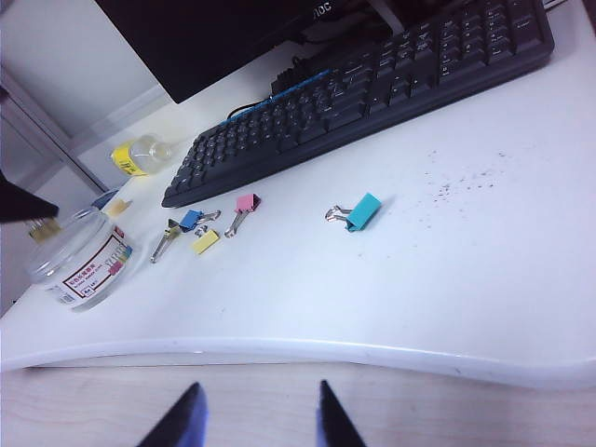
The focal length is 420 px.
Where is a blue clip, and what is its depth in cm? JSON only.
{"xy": [357, 218], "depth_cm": 28.4}
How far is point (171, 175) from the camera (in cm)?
66.9
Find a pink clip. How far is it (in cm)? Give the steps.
Pixel: (247, 202)
Edges: (237, 203), (259, 202)
Size in pixels = sqrt((259 - 237)^2 + (203 - 202)^2) = 22 px
True size: about 2.3 cm
Depth = focal length * true size / size in pixels = 420 * 2.3 / 22 = 43.9 cm
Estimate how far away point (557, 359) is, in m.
0.162
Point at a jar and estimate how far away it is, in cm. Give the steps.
Pixel: (81, 261)
Edges: (55, 235), (109, 289)
Size in pixels = sqrt((109 - 55)^2 + (289 - 235)^2) = 76 px
True size: about 8.0 cm
Depth = focal length * true size / size in pixels = 420 * 8.0 / 76 = 44.2 cm
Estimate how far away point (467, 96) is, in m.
0.336
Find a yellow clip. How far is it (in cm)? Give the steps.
Pixel: (209, 237)
Edges: (195, 249), (215, 232)
Size in pixels = sqrt((215 - 195)^2 + (249 - 232)^2) = 26 px
True size: about 2.6 cm
Depth = focal length * true size / size in pixels = 420 * 2.6 / 26 = 42.0 cm
